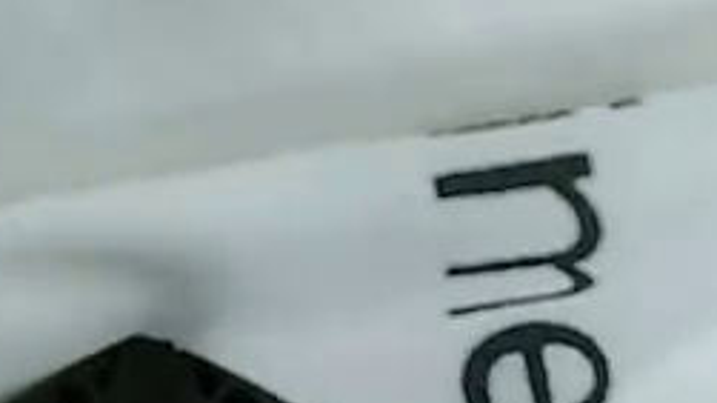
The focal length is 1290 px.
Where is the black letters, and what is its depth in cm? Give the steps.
Position in the image: (544, 395)
Edge pixels: (463, 390), (606, 366)
Size in pixels = √((606 - 463)² + (390 - 366)²) = 145 px
Physical size ≈ 1.5 cm
Distance = focal length · physical size / size in pixels = 1290 · 1.5 / 145 = 13.3 cm
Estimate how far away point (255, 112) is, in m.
0.113
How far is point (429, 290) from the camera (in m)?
0.130
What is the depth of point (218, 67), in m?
0.111
